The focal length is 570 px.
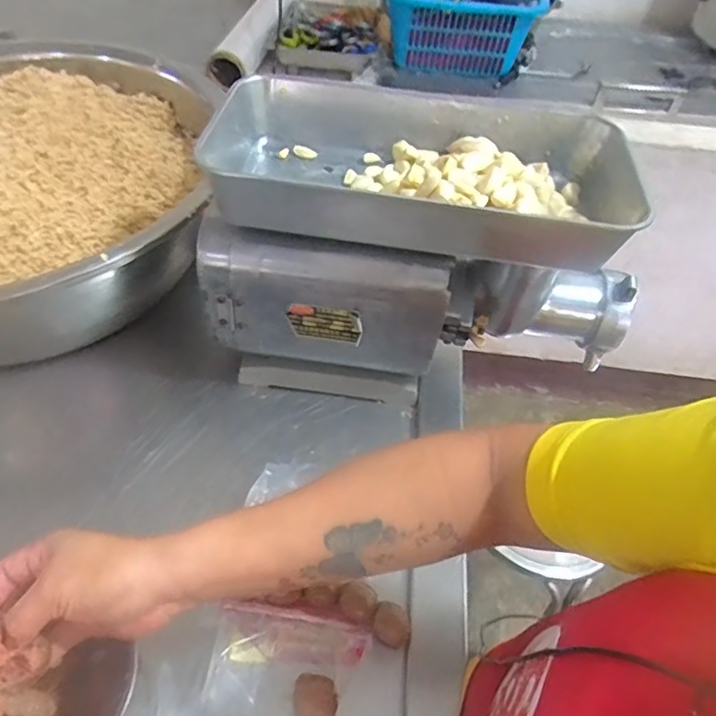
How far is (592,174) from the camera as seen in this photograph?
612mm

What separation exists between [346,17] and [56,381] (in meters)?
1.191

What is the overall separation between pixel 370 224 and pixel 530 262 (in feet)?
0.483

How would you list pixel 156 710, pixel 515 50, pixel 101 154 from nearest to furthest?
pixel 156 710
pixel 101 154
pixel 515 50

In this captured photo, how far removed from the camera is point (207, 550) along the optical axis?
0.333 metres

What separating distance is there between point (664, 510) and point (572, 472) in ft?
0.155

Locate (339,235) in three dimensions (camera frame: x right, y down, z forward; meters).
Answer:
(-0.017, -0.112, 0.527)

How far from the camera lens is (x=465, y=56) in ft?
4.341

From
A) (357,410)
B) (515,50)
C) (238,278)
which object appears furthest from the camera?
(515,50)

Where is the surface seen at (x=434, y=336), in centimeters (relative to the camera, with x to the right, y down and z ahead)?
(8.1, -2.2, 61.1)

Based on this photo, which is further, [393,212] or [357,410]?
[357,410]

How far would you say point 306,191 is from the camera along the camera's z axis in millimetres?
481

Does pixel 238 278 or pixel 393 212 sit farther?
pixel 238 278

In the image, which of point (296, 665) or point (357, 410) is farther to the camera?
point (357, 410)

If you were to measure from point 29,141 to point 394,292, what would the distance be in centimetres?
55.7

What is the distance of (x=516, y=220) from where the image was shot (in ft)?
1.525

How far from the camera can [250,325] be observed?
1.996 ft

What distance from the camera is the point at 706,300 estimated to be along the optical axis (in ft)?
4.854

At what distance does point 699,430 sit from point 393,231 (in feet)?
1.008

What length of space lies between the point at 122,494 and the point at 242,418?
15.4 cm

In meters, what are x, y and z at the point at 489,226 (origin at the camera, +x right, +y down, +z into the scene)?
(0.109, -0.109, 0.481)

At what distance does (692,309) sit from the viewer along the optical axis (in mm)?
1511

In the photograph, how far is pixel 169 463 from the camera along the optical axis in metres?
0.615
